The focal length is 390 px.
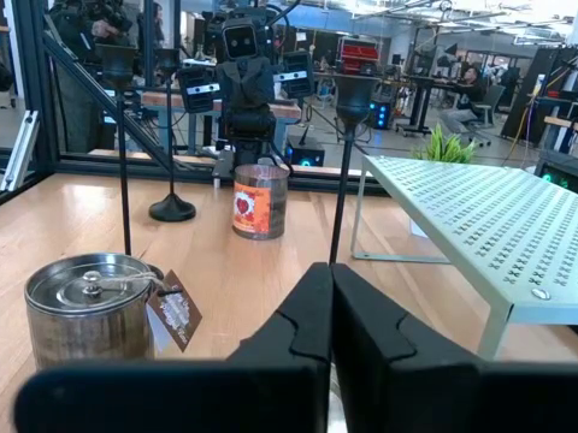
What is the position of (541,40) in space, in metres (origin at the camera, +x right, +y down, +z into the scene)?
(2.707, -1.890, 4.109)

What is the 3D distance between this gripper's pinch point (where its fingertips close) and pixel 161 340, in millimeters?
197

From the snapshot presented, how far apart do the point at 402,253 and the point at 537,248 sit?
0.288 m

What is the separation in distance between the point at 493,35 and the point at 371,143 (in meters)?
1.721

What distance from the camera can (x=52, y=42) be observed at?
0.641 meters

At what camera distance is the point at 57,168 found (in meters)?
0.715

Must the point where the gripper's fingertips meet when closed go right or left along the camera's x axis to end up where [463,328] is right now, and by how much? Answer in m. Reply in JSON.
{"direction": "right", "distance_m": 0.168}

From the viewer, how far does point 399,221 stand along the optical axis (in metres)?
0.665

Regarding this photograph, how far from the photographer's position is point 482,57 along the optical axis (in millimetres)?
4243

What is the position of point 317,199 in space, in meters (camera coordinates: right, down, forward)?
(0.053, -0.032, 0.727)

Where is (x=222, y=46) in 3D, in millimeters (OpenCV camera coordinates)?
(-96, -247, 567)

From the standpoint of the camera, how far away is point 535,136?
3.882 metres

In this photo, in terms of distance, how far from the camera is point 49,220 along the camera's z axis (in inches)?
21.09

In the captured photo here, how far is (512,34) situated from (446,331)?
4836 millimetres

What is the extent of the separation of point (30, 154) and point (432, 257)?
664 millimetres

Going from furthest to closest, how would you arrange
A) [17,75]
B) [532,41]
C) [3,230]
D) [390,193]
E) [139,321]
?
[532,41]
[17,75]
[3,230]
[390,193]
[139,321]

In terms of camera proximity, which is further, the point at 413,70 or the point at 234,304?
the point at 413,70

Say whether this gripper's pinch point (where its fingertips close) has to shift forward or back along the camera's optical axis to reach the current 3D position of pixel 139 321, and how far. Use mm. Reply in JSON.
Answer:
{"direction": "forward", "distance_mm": 147}

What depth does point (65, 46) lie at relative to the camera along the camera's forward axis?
65.1 centimetres

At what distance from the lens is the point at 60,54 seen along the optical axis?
646 mm

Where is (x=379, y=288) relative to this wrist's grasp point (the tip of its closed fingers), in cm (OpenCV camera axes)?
(9.5, 6.6, 35.3)

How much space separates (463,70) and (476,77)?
17.2cm

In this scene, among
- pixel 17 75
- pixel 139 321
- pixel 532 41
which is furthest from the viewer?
pixel 532 41

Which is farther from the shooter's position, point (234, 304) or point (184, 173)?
point (184, 173)

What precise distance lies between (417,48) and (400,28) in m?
0.289

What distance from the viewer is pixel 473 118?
15.366ft

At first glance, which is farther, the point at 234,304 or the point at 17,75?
the point at 17,75
